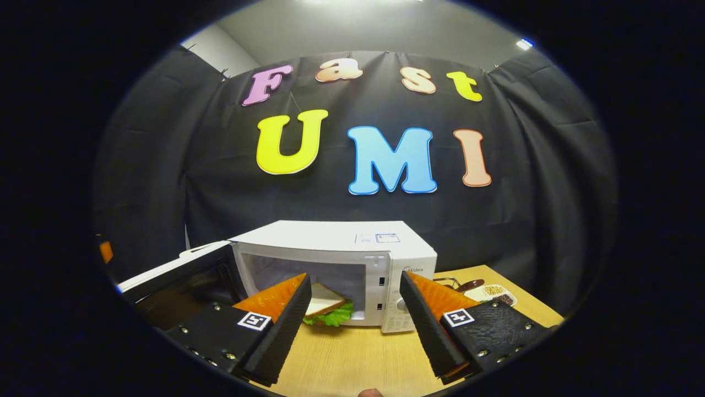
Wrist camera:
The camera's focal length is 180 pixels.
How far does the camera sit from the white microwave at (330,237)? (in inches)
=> 15.2 in
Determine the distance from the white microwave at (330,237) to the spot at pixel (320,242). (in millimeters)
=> 52 mm
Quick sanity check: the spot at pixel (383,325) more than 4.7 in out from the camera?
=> yes
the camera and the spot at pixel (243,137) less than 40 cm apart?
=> no
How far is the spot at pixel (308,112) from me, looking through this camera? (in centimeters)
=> 67.7 cm
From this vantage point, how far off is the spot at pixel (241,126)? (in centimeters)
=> 68.8 cm
